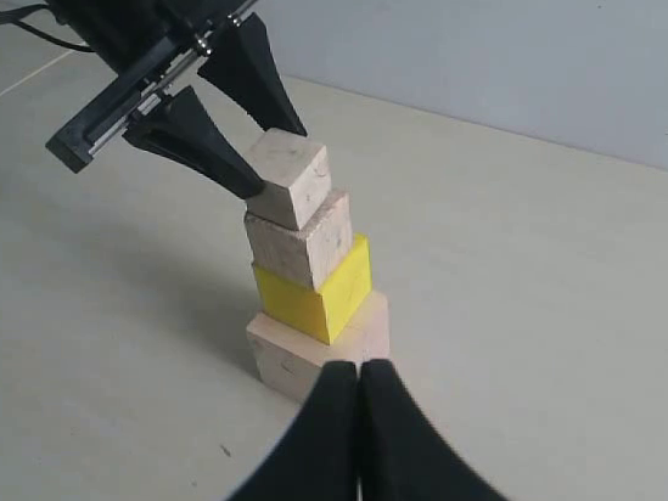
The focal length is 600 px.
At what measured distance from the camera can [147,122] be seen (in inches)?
12.17

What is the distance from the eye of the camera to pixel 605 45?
0.595m

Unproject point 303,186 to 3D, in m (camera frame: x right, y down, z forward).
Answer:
(-0.018, -0.037, 0.350)

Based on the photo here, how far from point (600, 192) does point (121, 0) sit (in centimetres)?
51.5

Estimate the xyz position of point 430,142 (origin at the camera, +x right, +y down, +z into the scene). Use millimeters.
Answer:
(118, -133, 732)

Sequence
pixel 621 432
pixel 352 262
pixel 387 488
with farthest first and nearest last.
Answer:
pixel 621 432
pixel 352 262
pixel 387 488

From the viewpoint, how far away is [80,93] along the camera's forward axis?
0.900 m

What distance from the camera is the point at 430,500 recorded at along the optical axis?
7.0cm

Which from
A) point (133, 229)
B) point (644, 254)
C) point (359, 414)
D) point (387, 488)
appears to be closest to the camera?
point (387, 488)

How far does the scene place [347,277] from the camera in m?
0.422

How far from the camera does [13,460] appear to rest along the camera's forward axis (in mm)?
502

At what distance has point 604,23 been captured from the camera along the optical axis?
1.911ft

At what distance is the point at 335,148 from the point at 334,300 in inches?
14.46

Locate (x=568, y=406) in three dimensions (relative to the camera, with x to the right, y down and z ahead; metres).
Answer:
(0.185, 0.123, 0.474)

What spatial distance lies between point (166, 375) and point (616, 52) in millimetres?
533

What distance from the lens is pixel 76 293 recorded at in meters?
0.621

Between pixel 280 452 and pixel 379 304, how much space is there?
386 mm

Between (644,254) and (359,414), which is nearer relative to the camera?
(359,414)

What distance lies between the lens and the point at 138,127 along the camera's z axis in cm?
31.0

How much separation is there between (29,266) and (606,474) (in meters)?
0.584

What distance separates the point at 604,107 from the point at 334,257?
411mm

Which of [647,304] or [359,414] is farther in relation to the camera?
[647,304]

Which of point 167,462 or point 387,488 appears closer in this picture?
point 387,488
